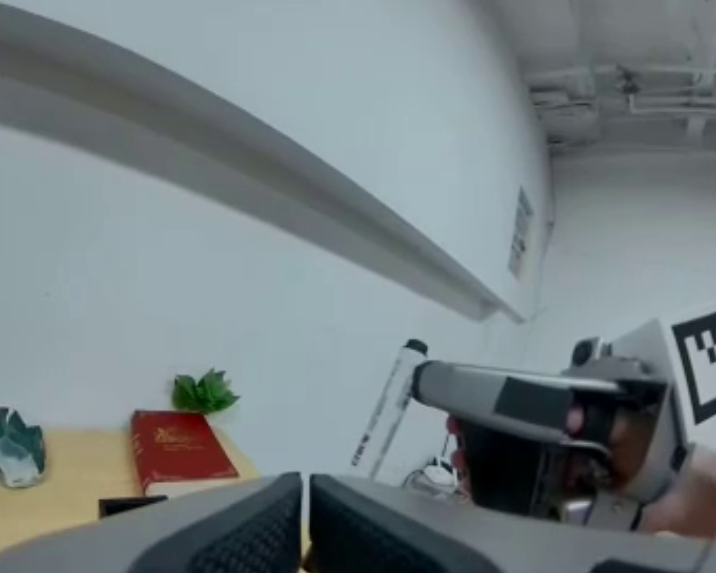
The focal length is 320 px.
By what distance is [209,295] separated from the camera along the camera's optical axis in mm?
737

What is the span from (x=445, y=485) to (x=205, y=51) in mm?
2038

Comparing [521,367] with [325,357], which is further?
[521,367]

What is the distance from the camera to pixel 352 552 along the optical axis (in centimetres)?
7.4

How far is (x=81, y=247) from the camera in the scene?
50.5cm

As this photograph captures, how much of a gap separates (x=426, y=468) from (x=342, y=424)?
896 mm

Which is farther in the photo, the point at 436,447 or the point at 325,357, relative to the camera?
the point at 436,447

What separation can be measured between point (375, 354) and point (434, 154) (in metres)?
0.805

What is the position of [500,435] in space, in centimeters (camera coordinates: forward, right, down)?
(16.6, 8.3, 8.2)

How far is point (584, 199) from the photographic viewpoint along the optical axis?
2.509 metres

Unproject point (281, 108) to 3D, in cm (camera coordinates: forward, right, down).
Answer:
(65.0, -15.9, -39.8)

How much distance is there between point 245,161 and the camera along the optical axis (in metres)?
0.767

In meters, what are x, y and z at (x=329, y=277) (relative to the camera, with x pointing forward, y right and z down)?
(1.038, -0.092, -0.032)

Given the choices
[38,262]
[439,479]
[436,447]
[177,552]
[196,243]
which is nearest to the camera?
[177,552]

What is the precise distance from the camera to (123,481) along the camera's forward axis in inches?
16.43

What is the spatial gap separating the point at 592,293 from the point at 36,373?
3.092 m

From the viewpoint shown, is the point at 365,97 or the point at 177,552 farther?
the point at 365,97

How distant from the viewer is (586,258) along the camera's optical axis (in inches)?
93.59

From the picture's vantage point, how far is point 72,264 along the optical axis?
19.43 inches

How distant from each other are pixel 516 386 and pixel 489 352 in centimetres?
234.8

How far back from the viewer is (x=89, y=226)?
1.684 ft

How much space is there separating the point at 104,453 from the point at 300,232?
75.8 cm

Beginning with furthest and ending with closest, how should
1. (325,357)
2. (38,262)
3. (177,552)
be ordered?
(325,357)
(38,262)
(177,552)
